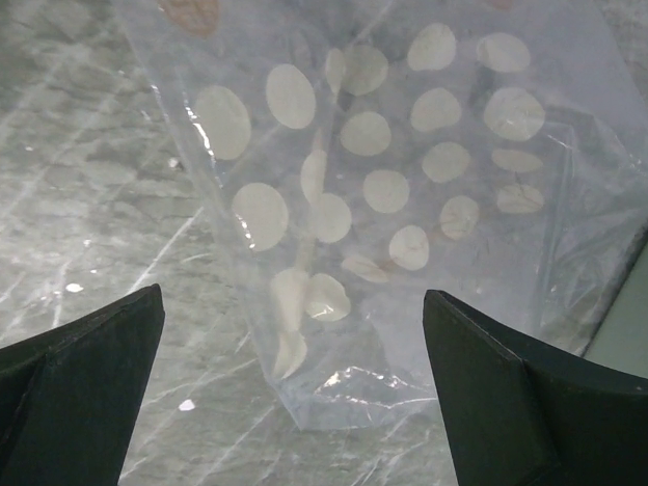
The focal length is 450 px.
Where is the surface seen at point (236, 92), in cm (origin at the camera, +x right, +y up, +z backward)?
(-5.0, 8.5, -25.2)

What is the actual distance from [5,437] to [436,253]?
10.72 inches

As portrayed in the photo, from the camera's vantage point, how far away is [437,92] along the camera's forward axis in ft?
0.914

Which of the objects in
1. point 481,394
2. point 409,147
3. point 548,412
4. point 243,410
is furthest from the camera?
point 243,410

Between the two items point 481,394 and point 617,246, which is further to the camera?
point 617,246

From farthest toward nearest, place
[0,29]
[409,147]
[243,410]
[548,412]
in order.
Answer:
[243,410] → [409,147] → [0,29] → [548,412]

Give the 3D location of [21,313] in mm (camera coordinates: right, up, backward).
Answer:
(-178, -41, -258)

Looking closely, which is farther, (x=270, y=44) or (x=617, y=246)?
(x=617, y=246)

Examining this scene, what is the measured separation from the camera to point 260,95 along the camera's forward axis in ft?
0.836

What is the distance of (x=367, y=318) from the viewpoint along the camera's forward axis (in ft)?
1.022

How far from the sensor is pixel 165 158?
0.253 meters

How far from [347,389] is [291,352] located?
0.053 m

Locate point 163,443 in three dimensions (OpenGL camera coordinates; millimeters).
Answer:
(-110, -137, -303)

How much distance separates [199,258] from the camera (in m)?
0.273

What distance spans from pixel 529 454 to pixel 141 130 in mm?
237

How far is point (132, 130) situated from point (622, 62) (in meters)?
0.315

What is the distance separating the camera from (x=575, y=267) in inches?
13.41

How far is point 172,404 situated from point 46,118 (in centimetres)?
19.1

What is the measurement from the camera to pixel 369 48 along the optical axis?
0.261 meters

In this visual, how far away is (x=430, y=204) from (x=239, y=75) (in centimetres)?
14.4

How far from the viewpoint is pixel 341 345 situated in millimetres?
311

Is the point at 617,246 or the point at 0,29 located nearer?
the point at 0,29

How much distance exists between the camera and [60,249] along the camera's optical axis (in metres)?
0.253
